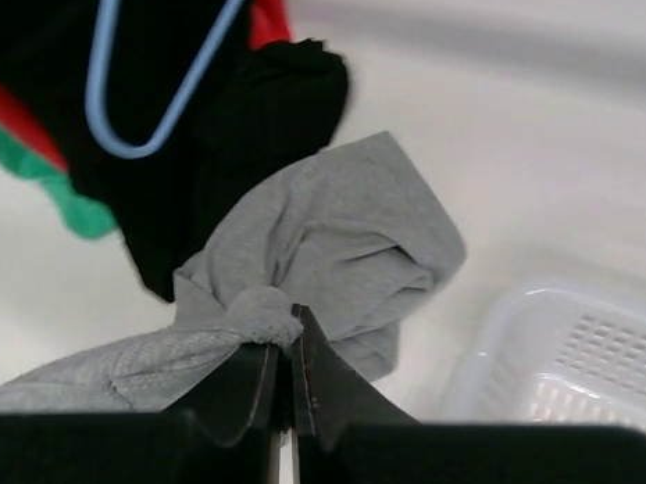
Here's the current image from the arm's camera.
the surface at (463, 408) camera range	0.306 m
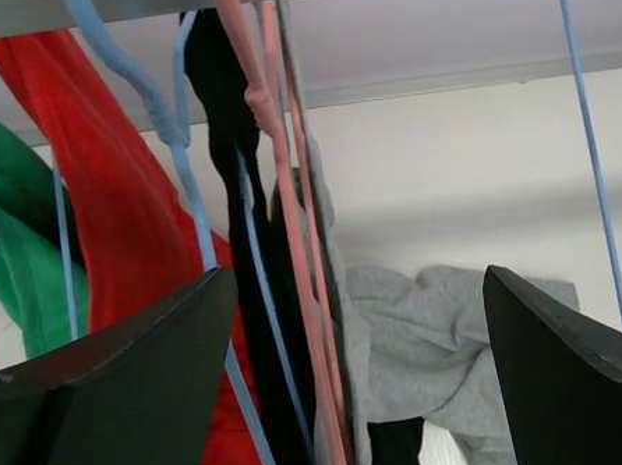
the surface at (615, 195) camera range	0.563 m
